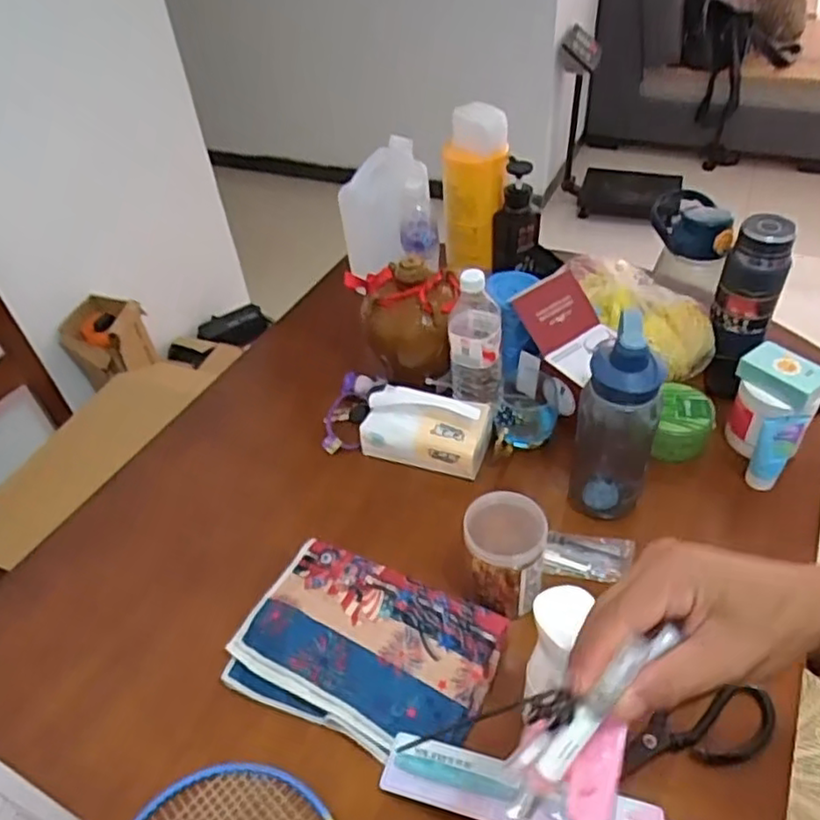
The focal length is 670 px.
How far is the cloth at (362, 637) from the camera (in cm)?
70.7
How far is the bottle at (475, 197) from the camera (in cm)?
109.4
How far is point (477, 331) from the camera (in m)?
0.856
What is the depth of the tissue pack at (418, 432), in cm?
88.5
